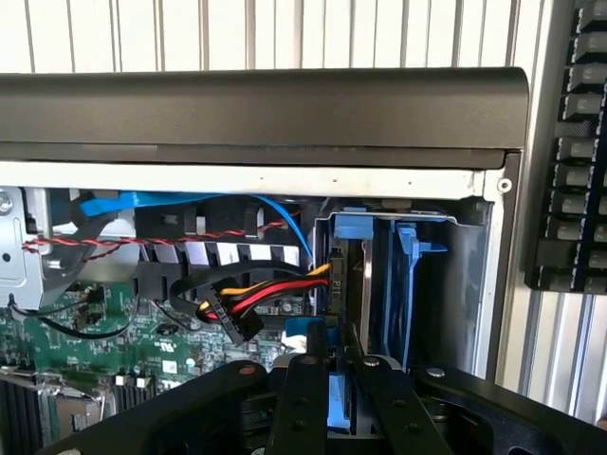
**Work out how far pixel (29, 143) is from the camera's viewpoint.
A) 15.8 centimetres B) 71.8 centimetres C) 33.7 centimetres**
A

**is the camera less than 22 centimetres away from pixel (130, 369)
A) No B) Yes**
A

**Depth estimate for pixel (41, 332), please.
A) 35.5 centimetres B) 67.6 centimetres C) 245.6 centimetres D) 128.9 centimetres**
A

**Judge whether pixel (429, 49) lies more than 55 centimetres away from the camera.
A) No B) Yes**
A

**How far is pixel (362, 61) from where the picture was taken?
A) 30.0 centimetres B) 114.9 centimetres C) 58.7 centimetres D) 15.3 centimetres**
A

